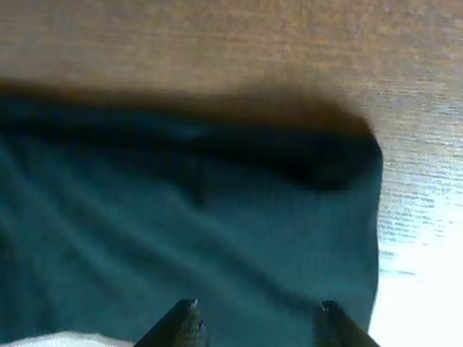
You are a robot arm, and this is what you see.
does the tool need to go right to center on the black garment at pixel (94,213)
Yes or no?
No.
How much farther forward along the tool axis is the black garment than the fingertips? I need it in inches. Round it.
3
